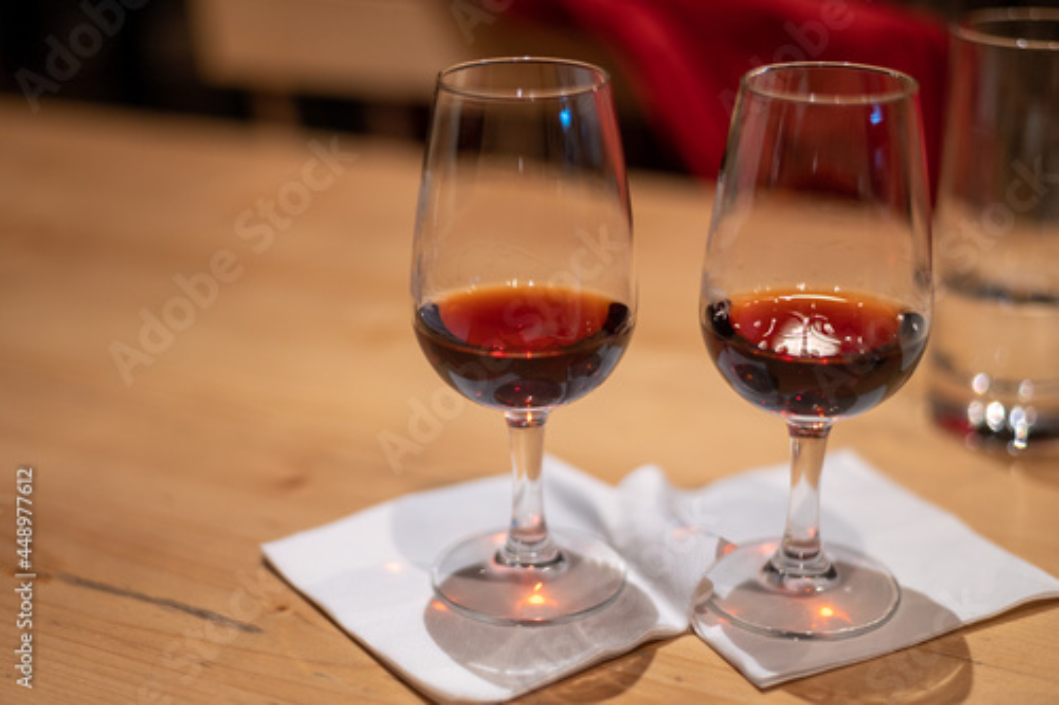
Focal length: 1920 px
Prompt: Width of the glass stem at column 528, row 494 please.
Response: 0.3 inches

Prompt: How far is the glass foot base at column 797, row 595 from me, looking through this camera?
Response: 21.6 inches

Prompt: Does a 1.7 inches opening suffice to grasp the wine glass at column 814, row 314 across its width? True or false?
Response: false

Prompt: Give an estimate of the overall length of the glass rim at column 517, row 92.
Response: 1.9 inches

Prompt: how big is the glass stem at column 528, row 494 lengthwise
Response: 1.8 inches

